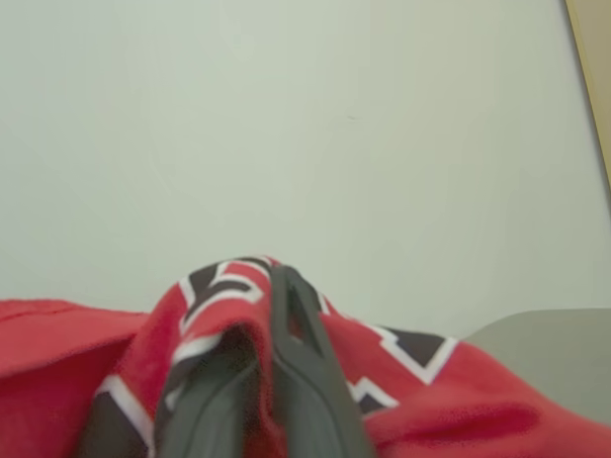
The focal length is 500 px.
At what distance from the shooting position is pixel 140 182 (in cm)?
71.3

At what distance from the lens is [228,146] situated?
80.1 cm

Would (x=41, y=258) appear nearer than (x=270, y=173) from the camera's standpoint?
Yes

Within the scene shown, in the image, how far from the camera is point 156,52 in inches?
28.96

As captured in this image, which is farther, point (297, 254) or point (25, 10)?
point (297, 254)

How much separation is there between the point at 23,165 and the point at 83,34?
7.96 inches

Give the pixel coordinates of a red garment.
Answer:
(483, 432)

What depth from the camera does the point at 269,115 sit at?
0.842 metres

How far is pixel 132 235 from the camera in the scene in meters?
0.702

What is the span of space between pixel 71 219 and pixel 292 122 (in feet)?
1.272

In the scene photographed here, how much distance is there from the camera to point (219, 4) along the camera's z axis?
792 mm

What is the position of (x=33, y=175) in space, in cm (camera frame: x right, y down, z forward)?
(-35.3, -7.2, 62.2)

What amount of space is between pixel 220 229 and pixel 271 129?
19.0 centimetres

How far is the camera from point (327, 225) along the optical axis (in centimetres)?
89.9

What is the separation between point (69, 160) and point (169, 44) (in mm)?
235

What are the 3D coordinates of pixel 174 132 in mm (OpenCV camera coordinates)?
(-196, -146, 749)

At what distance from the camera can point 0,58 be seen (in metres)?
0.604
